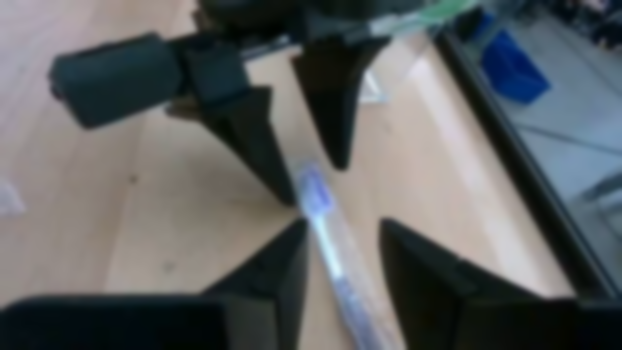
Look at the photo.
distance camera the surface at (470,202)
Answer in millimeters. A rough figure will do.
245
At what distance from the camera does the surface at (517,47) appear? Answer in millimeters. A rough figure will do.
2705
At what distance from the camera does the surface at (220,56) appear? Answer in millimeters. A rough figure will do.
118
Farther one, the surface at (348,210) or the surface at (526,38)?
surface at (526,38)
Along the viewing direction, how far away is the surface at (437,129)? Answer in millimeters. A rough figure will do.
291
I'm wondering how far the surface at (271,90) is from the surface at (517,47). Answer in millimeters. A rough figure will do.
3320
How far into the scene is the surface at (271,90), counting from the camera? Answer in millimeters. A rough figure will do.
130
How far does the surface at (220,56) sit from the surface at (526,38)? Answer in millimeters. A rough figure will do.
4659
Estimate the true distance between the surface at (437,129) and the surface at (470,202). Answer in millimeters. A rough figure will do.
79
